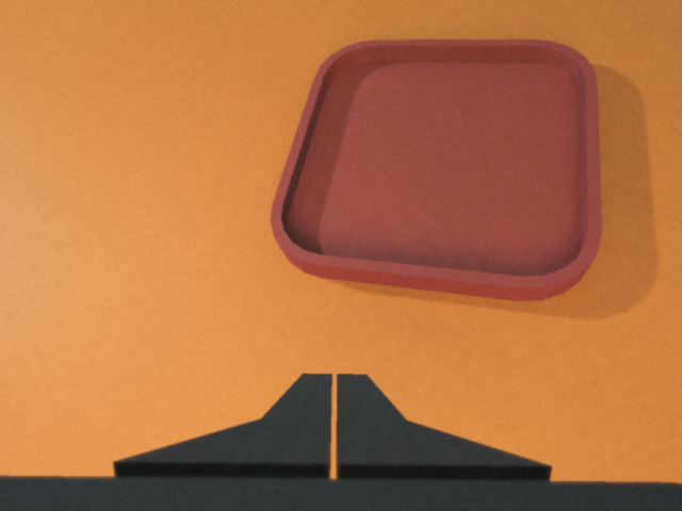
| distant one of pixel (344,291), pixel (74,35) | Pixel (74,35). |
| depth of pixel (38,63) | 39 cm. |
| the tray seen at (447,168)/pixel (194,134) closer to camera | The tray seen at (447,168). |
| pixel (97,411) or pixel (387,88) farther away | Pixel (387,88). |
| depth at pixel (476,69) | 30 cm. |
